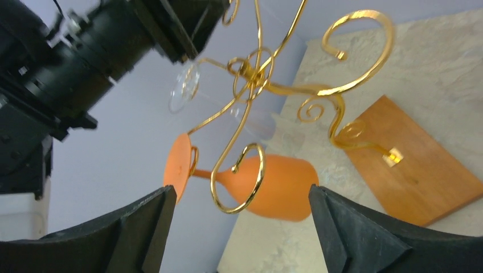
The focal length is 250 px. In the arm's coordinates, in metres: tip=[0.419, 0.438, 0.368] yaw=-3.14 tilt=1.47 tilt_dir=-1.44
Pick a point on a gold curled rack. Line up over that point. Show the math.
Gold curled rack: at (256, 74)
Where the gripper would land: (447, 270)
Error right in the image ~ 0.005 m (measured parallel to the ground, though from here the point appears left of the landing spot)
Error up in the image ~ 0.128 m
Image right, in the arm's axes = (cos(yaw), sin(yaw)) = (cos(-3.14), sin(-3.14)) = (-1.000, -0.002)
Image up, in the arm's axes = (-sin(yaw), cos(yaw)) = (0.002, -1.000)
Move = error right * image right + error up * image up = 0.005 * (-1.000, -0.002) + 0.128 * (0.002, -1.000) = (-0.005, -0.128) m
Target = tip + move = (0.419, 0.438) + (-0.005, -0.128) = (0.414, 0.310) m
Length of the move = sqrt((-0.005)**2 + (-0.128)**2) = 0.128 m
Lined up to begin with (within 0.02 m)? 0.128 >= 0.02, so no
